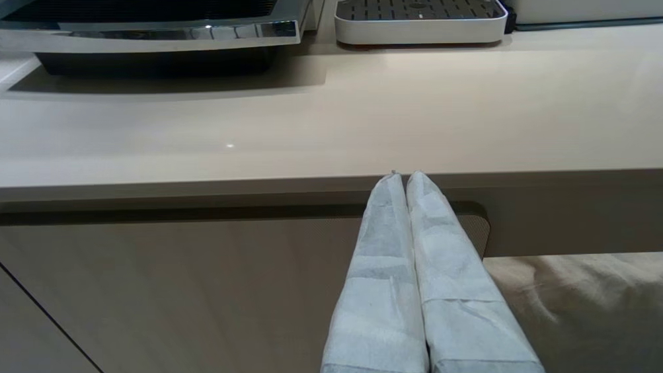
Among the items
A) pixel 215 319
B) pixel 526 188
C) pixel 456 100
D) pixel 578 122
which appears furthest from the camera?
pixel 215 319

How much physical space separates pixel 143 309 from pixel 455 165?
0.314 meters

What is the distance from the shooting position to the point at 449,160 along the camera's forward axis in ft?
1.026

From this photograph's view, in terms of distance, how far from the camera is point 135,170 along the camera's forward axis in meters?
0.330

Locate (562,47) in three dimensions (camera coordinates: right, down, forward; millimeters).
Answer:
(254, -152, 455)

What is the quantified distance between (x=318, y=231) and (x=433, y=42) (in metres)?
0.262

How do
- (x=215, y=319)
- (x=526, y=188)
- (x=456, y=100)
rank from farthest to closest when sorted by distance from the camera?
(x=215, y=319)
(x=456, y=100)
(x=526, y=188)

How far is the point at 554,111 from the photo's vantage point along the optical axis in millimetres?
356

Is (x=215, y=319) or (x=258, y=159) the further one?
(x=215, y=319)

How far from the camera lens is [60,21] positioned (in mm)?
420

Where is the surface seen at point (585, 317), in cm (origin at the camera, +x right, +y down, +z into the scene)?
(38.4, 19.7, 60.2)

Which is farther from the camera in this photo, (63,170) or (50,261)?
(50,261)

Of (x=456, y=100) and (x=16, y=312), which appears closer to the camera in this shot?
(x=456, y=100)

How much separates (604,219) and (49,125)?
0.473m

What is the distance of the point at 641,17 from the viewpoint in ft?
1.629

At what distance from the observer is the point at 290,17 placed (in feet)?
1.265

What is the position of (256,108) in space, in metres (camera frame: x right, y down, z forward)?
(-0.064, -0.068, 0.389)

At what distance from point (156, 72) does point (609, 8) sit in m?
0.515

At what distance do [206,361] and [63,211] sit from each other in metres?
0.223

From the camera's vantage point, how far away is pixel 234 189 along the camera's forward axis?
31.5 cm

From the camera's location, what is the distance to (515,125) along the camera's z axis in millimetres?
343

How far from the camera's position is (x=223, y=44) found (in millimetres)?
392

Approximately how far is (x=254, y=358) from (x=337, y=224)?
0.750 ft
